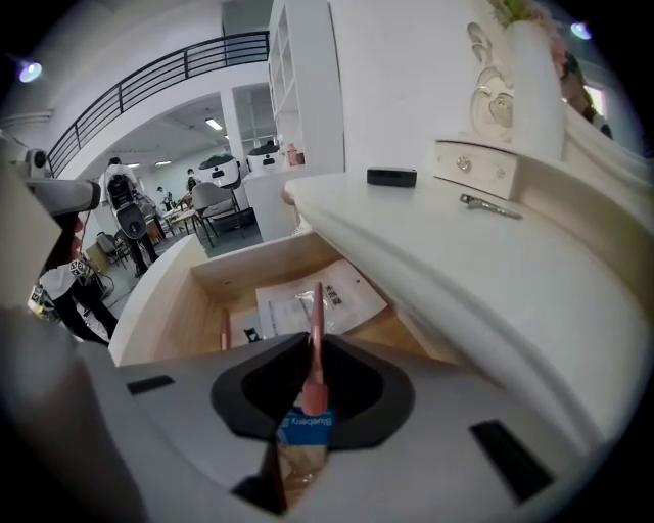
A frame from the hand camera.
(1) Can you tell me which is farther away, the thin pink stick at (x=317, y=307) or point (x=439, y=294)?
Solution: My answer is the thin pink stick at (x=317, y=307).
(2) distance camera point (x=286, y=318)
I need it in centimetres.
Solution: I'd say 18.7 centimetres.
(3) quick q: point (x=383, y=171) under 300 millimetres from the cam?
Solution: yep
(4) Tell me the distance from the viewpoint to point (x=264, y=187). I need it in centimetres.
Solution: Roughly 77.3 centimetres from the viewpoint.
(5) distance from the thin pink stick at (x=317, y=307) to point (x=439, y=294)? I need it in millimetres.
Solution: 93 millimetres or so.
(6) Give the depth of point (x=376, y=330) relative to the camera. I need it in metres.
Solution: 0.168 metres, roughly.
